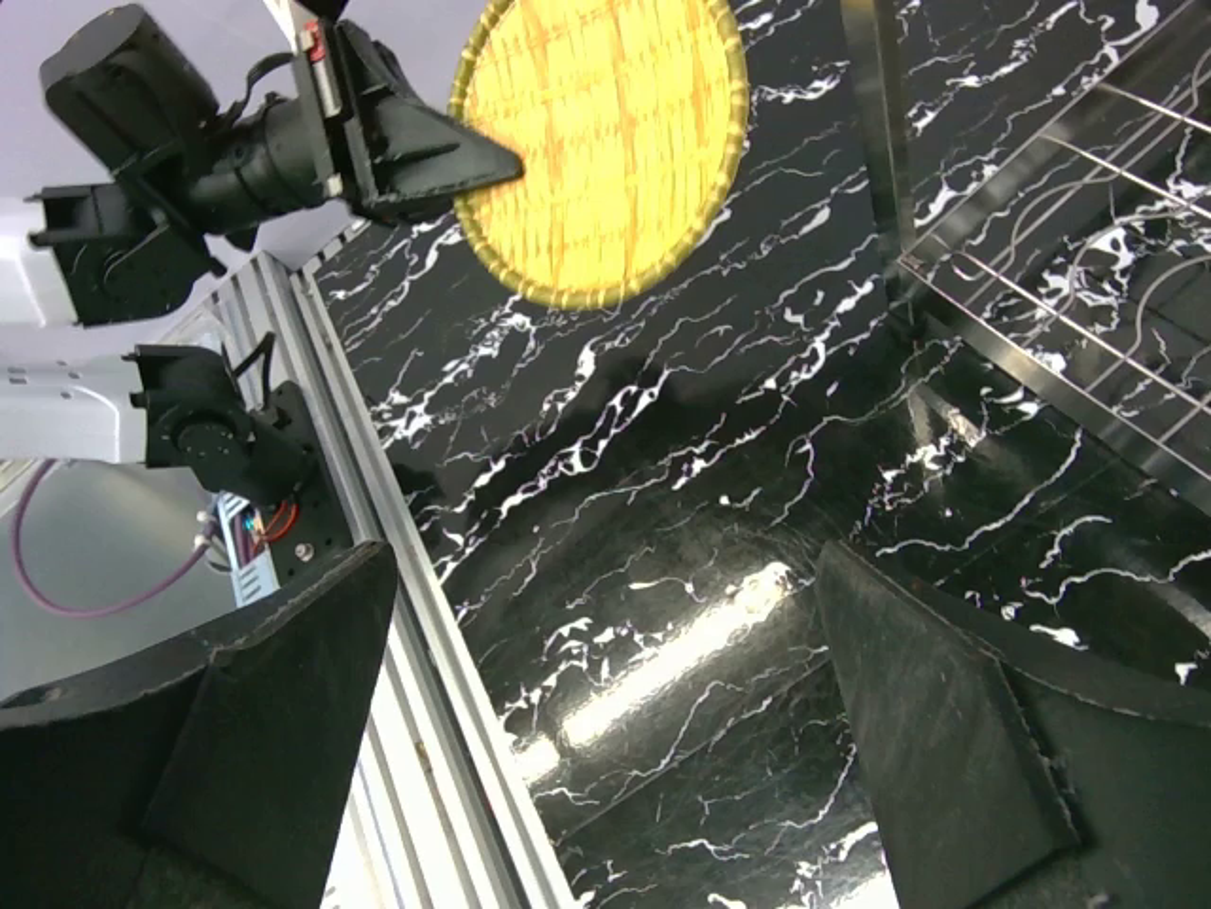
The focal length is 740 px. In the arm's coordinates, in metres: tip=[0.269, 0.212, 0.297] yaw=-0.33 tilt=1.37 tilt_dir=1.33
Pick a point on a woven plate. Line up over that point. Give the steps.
Woven plate: at (615, 95)
Going straight down, the gripper lands at: (827, 732)
Offset right in the image ~ -0.037 m
Offset up in the image ~ 0.281 m
Image right, in the arm's axes = (cos(yaw), sin(yaw)) = (cos(-0.33), sin(-0.33)) = (0.946, -0.324)
Image up, in the arm's axes = (-sin(yaw), cos(yaw)) = (0.324, 0.946)
Move = offset right * image right + offset up * image up = -0.037 * (0.946, -0.324) + 0.281 * (0.324, 0.946) = (0.056, 0.278) m
Goal = tip + move = (0.269, 0.212) + (0.056, 0.278) = (0.325, 0.490) m
Distance to move = sqrt(0.056**2 + 0.278**2) = 0.284 m
Lined up already (within 0.02 m)? 0.284 >= 0.02, so no
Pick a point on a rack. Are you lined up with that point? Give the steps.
Rack: at (1070, 269)
Going straight down, the gripper lands at: (827, 732)
Offset right in the image ~ 0.172 m
Offset up in the image ~ 0.241 m
Image right, in the arm's axes = (cos(yaw), sin(yaw)) = (cos(-0.33), sin(-0.33)) = (0.946, -0.324)
Image up, in the arm's axes = (-sin(yaw), cos(yaw)) = (0.324, 0.946)
Move = offset right * image right + offset up * image up = 0.172 * (0.946, -0.324) + 0.241 * (0.324, 0.946) = (0.241, 0.172) m
Goal = tip + move = (0.269, 0.212) + (0.241, 0.172) = (0.510, 0.384) m
Distance to move = sqrt(0.241**2 + 0.172**2) = 0.296 m
Lined up (within 0.02 m)? 0.296 >= 0.02, so no
